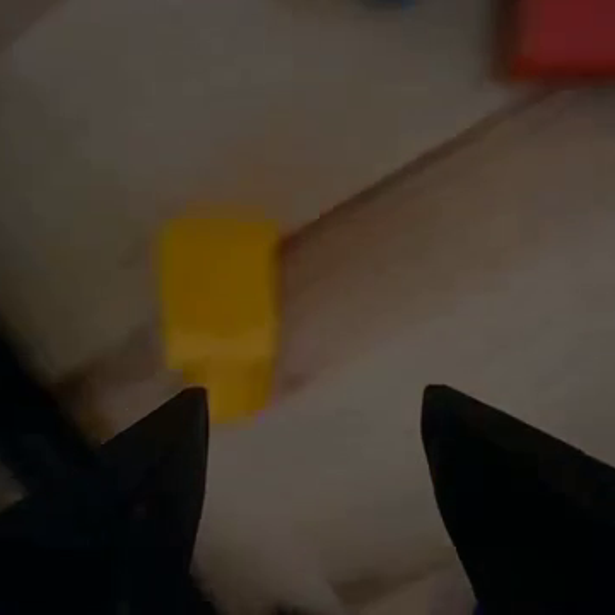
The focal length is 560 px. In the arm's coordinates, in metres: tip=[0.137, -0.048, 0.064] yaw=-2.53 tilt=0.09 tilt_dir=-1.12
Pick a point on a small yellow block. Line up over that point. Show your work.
Small yellow block: pixel (219, 311)
Where the gripper would land: (297, 311)
Offset right in the picture ≈ -0.023 m
Offset up in the picture ≈ 0.009 m
Picture right, in the arm's axes = (cos(yaw), sin(yaw)) = (cos(-2.53), sin(-2.53)) = (-0.819, -0.574)
Picture up, in the arm's axes = (-sin(yaw), cos(yaw)) = (0.574, -0.819)
Move = offset right × picture right + offset up × picture up = -0.023 × (-0.819, -0.574) + 0.009 × (0.574, -0.819) = (0.024, 0.006) m
New position = tip + move = (0.137, -0.048) + (0.024, 0.006) = (0.161, -0.042) m
Distance to move = √(0.024² + 0.006²) = 0.025 m
Lined up before moving (within 0.02 m)? 0.025 ≥ 0.02, so no
